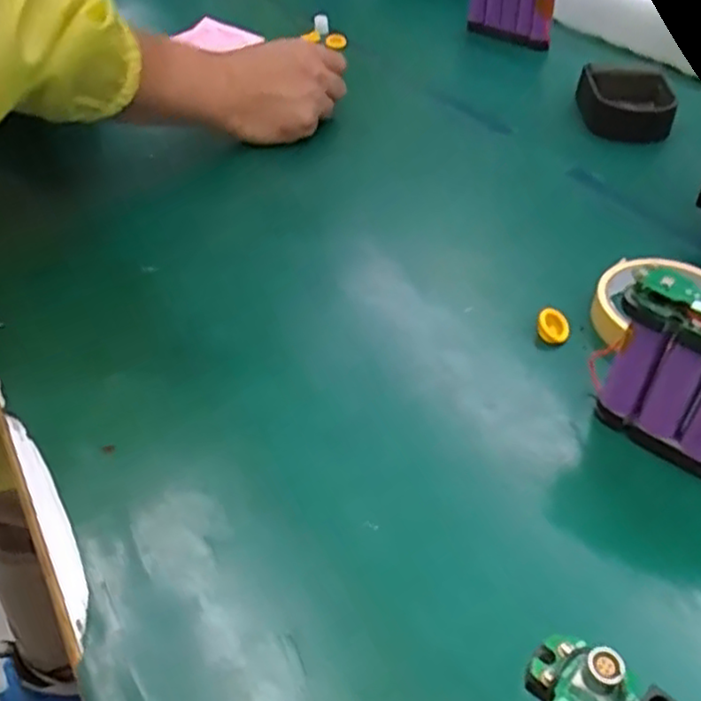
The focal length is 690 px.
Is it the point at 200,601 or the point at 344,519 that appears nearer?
the point at 200,601

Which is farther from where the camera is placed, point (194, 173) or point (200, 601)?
point (194, 173)

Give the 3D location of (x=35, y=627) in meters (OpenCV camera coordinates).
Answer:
(-0.338, 0.298, 0.748)

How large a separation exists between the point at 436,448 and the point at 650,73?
0.493 metres

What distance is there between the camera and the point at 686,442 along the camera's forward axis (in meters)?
0.343

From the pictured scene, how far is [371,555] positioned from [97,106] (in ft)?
1.200

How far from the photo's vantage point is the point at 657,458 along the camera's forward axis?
35.4cm

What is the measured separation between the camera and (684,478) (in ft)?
1.131

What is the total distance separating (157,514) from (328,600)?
91mm

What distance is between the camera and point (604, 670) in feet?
0.595

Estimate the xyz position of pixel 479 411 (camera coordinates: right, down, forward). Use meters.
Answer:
(0.071, 0.033, 0.379)

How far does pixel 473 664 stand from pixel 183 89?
42.6 cm

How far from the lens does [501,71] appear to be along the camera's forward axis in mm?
805

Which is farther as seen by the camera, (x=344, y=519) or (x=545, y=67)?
(x=545, y=67)

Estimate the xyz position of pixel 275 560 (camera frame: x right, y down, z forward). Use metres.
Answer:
(-0.034, 0.095, 0.313)

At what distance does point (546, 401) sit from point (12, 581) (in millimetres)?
574

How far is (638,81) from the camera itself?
649 millimetres

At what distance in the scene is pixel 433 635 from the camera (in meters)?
0.290

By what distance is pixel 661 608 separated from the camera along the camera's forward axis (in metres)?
0.294

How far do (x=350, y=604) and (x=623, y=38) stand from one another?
2.922 feet

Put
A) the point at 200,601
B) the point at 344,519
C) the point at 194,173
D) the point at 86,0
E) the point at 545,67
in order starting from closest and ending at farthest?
1. the point at 200,601
2. the point at 344,519
3. the point at 86,0
4. the point at 194,173
5. the point at 545,67

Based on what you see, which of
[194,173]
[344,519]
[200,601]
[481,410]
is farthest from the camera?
[194,173]

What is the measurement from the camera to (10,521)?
65.1 centimetres
